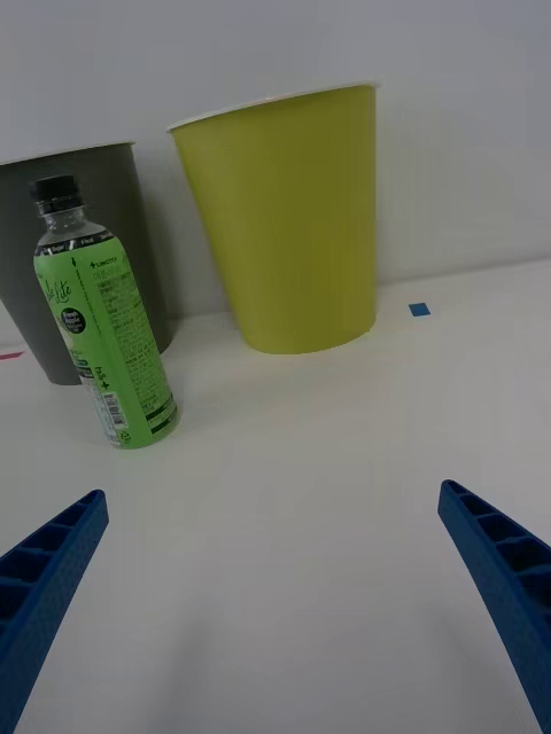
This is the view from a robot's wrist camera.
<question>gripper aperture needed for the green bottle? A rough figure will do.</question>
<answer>Approximately 0.06 m</answer>
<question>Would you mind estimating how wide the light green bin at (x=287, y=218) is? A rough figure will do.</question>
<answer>Approximately 0.17 m</answer>
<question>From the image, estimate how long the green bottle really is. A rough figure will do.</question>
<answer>Approximately 0.21 m</answer>
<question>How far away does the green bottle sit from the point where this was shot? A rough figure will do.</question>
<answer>Approximately 0.32 m</answer>
